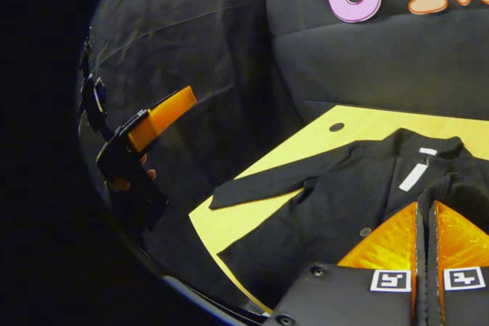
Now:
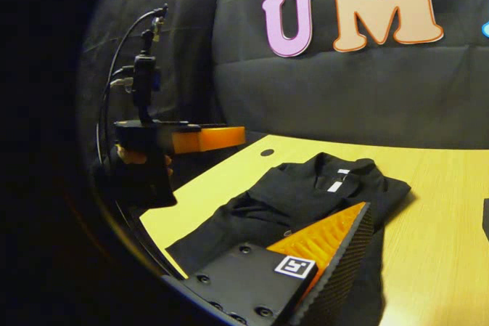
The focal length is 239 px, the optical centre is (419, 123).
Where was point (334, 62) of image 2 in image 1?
[409, 26]
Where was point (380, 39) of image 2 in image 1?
[464, 0]
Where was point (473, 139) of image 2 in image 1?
out of view
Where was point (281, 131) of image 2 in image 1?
[352, 101]
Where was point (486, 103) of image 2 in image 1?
out of view
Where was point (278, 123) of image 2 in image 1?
[348, 93]
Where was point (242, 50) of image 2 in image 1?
[302, 19]
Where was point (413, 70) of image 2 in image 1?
out of view
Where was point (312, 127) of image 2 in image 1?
[387, 97]
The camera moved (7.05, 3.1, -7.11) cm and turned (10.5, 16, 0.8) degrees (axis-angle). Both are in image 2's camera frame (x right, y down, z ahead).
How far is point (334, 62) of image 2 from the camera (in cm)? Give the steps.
In image 1: (409, 26)
Lens distortion: too large to triangulate
Estimated depth ~ 74.2 cm
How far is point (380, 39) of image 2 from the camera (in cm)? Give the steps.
In image 1: (464, 0)
Lens distortion: too large to triangulate
Estimated depth ~ 68.5 cm
